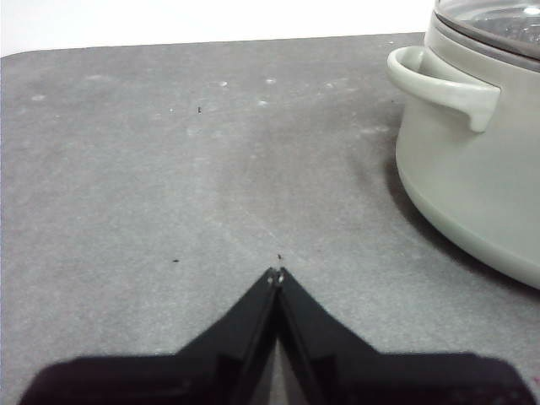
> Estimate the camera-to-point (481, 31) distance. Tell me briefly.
Close to 198 millimeters.
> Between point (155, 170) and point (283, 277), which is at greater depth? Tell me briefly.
Probably point (155, 170).
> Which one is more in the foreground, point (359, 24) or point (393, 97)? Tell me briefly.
Point (393, 97), it seems.
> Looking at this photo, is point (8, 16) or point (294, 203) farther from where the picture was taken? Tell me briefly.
Looks like point (8, 16).
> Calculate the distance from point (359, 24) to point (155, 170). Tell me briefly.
Close to 528 millimeters.
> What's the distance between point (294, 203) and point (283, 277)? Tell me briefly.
About 192 millimeters apart.
